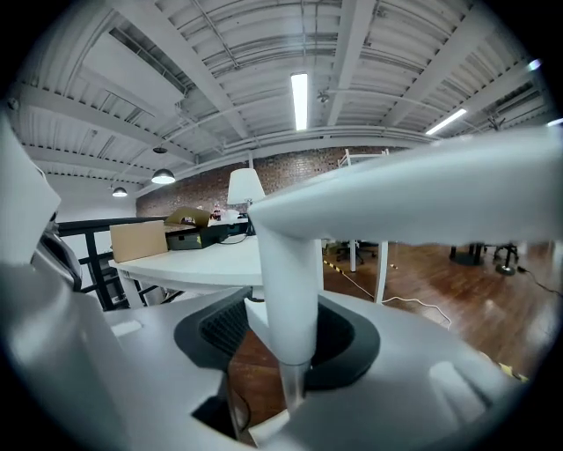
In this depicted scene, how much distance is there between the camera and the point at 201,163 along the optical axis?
357.5 cm

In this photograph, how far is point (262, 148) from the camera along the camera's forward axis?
10.331 feet

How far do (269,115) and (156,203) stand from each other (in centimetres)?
490.9

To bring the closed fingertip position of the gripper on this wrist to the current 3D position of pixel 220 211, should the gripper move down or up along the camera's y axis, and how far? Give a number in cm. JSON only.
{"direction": "up", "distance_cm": 15.2}

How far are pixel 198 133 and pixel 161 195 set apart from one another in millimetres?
3180

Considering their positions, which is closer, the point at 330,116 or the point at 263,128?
the point at 330,116

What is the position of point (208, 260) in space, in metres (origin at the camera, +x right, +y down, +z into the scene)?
(-0.182, 0.100, 0.323)

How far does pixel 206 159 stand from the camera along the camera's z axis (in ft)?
11.62

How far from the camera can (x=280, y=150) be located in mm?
3087

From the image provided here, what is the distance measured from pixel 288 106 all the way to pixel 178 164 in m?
3.93

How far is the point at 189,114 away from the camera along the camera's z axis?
1.75 m

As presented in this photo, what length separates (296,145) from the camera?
9.879 ft

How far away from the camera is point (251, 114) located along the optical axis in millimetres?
2295

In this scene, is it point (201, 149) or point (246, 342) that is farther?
point (201, 149)

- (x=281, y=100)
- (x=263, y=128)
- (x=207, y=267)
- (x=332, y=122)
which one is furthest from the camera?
(x=263, y=128)

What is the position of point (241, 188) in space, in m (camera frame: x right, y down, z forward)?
(-0.186, -0.178, 0.657)

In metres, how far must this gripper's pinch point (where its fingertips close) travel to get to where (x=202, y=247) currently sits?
0.48

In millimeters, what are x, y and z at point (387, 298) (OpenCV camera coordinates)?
(1002, 689, 911)

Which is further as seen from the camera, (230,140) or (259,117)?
(230,140)

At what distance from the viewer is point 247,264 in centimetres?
26.8

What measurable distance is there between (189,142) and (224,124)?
3.831 ft

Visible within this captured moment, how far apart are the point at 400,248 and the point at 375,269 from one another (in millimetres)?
1068

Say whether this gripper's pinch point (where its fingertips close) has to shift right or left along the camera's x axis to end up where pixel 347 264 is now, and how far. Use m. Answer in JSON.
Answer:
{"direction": "right", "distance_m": 1.056}

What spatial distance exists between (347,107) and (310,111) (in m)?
0.84

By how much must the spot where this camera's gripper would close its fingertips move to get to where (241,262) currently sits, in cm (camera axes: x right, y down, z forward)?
(-7.5, 3.6, 18.3)

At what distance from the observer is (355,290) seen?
117.0 cm

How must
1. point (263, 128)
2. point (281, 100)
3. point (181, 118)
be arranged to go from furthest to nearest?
point (263, 128), point (281, 100), point (181, 118)
